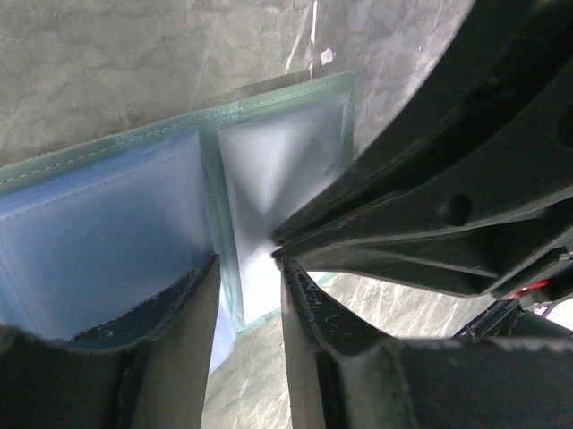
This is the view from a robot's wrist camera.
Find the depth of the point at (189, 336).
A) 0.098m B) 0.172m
A
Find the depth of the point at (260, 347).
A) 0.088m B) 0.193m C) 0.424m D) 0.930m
B
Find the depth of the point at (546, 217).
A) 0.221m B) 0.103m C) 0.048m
B
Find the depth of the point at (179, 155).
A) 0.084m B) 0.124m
B
